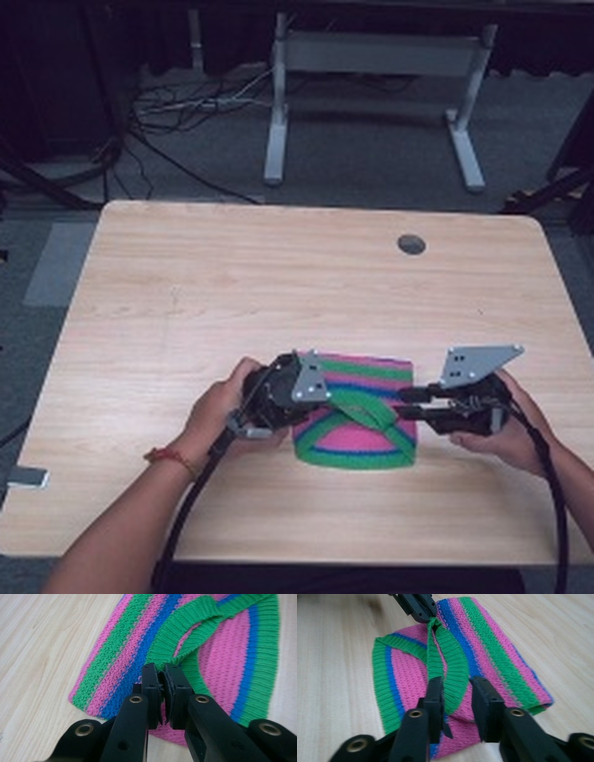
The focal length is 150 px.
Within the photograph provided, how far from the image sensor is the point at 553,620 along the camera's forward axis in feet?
0.77

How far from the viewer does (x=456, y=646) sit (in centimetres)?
17.9

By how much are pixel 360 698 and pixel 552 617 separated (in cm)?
29.3

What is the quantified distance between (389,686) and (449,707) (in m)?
0.07

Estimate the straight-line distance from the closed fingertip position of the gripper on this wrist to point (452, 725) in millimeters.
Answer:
34

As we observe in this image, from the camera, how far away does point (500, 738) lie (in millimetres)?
74

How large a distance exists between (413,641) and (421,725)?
0.490 ft

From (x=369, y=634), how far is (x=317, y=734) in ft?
0.43

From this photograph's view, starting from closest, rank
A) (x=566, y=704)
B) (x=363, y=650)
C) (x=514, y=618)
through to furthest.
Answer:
(x=566, y=704), (x=363, y=650), (x=514, y=618)

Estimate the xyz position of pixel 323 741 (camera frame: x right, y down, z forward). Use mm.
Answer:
(-110, 58, 137)

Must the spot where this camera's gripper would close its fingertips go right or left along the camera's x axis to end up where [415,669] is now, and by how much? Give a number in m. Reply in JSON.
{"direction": "left", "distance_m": 0.042}

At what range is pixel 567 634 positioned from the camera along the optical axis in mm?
218

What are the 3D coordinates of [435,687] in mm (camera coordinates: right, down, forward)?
(-6, 5, 86)

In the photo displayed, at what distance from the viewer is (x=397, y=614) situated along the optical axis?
9.08 inches

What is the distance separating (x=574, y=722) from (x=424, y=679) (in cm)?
15.9

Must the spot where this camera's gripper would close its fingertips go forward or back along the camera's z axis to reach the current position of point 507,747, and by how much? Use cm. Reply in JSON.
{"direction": "back", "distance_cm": 4.5}

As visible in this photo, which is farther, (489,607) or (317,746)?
(489,607)

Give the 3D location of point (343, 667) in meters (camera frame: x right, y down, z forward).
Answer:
(-0.120, -0.012, 0.179)

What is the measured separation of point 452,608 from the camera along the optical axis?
213mm

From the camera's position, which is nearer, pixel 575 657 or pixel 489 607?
pixel 575 657

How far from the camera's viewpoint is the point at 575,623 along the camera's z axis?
231 mm

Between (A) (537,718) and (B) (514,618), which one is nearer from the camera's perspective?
(A) (537,718)

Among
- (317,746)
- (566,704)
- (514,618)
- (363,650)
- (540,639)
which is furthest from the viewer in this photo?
(514,618)

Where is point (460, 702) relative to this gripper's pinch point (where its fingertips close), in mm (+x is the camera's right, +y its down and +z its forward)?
(4, 14, 19)

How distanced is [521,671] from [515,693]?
28 millimetres

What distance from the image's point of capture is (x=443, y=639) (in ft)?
0.61

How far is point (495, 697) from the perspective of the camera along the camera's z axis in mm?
73
